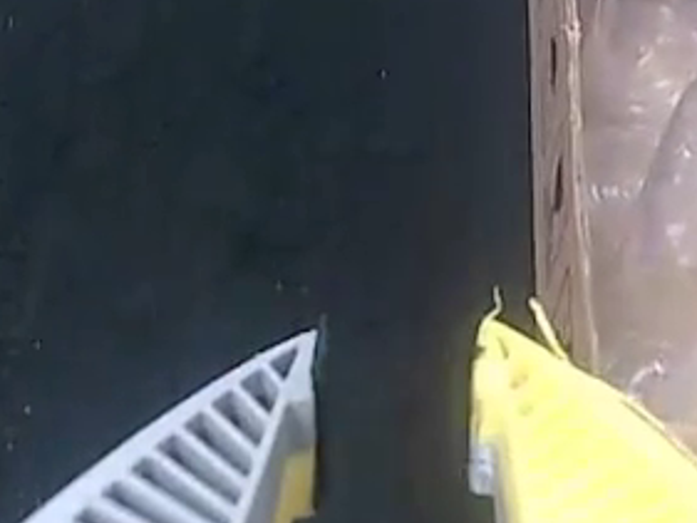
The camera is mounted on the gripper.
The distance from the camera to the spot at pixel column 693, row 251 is 7 inches.
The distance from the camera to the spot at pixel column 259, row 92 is 10 inches.
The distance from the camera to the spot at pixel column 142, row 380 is 9 inches.
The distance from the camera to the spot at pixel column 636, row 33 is 10 inches.
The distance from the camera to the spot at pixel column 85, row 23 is 11 inches.
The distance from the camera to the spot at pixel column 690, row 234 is 7 inches.
